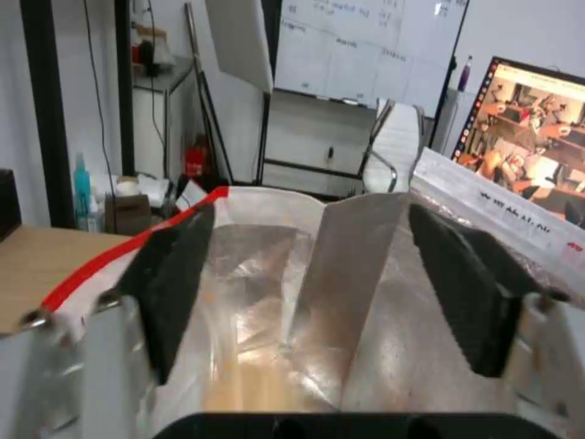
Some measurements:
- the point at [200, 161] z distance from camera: 106.1 in
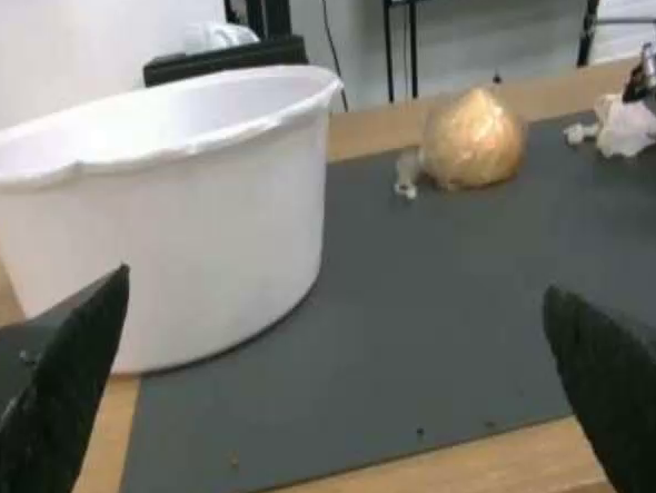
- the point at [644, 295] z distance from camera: 11.5 in
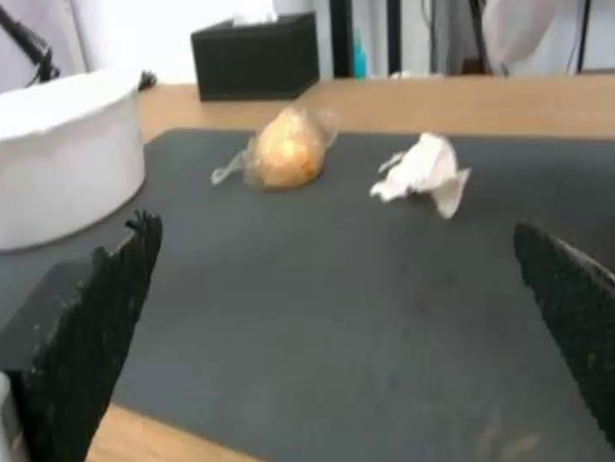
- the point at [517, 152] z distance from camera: 18.5 in
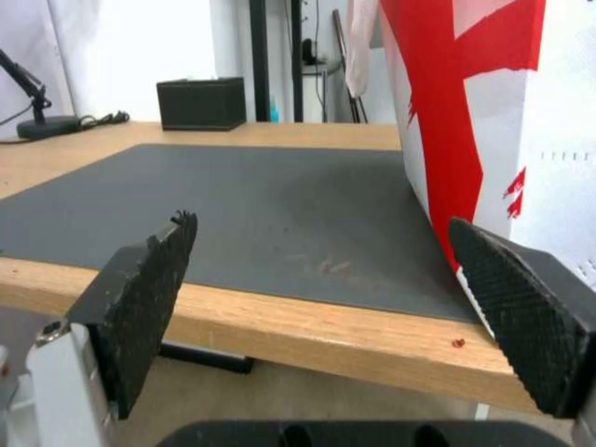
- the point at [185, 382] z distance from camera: 48.4 in
